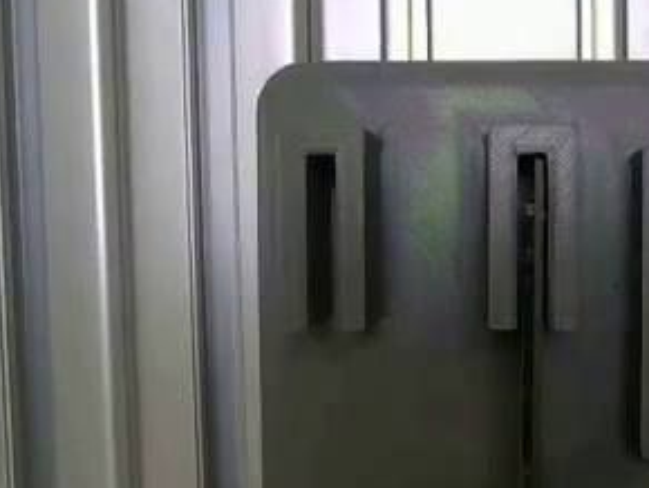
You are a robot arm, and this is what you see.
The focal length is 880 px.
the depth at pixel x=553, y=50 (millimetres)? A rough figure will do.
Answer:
174
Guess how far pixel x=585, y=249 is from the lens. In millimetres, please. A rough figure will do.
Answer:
165
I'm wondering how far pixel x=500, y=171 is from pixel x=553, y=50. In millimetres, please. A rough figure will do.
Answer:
37
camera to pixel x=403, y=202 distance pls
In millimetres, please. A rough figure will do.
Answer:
171
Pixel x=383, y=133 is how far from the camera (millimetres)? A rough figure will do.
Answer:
172
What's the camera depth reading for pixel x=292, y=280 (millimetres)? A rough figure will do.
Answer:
155
